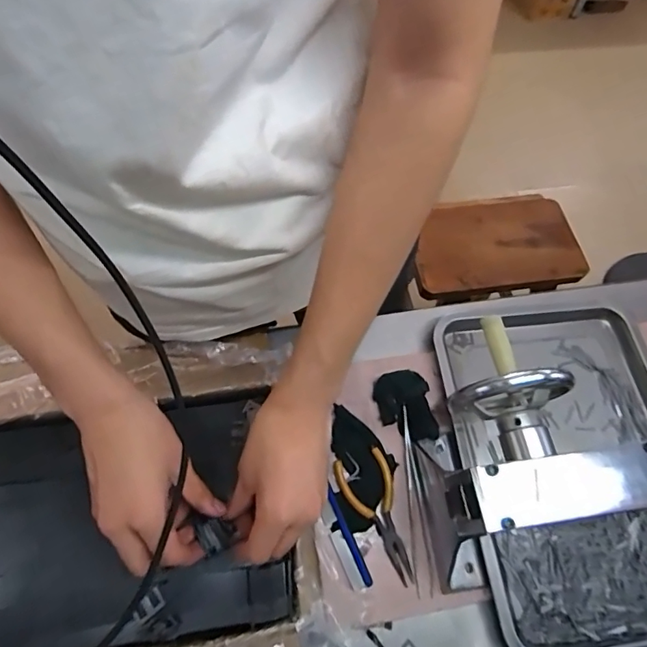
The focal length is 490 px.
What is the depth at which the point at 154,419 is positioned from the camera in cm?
39.8

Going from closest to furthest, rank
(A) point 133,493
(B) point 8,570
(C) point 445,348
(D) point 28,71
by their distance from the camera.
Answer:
(D) point 28,71 < (A) point 133,493 < (B) point 8,570 < (C) point 445,348

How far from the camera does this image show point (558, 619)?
0.48m

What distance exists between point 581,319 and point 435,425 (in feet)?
0.80

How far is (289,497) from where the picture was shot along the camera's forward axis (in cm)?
38.0

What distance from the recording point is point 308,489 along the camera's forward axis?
1.260ft

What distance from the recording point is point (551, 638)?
18.89 inches

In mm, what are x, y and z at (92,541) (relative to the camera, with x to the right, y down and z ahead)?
(-211, 195, 461)

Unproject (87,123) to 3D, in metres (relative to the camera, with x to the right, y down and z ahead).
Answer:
(-0.112, -0.095, 0.219)

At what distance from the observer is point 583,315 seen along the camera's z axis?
619 millimetres

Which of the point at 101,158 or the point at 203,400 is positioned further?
the point at 203,400

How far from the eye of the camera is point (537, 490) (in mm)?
371

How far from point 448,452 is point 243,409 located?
0.733 feet

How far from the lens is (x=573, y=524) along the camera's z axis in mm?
521

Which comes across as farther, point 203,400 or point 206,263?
point 203,400

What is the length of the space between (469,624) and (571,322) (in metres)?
0.35

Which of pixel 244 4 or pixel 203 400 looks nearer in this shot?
pixel 244 4

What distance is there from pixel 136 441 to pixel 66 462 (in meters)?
0.15

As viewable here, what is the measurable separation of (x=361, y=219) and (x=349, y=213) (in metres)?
0.01

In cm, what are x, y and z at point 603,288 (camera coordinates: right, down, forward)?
(37.6, -5.1, 65.9)

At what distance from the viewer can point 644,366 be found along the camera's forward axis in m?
0.58

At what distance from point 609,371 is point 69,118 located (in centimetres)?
61.7

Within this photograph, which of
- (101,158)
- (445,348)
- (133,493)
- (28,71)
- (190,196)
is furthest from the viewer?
(445,348)
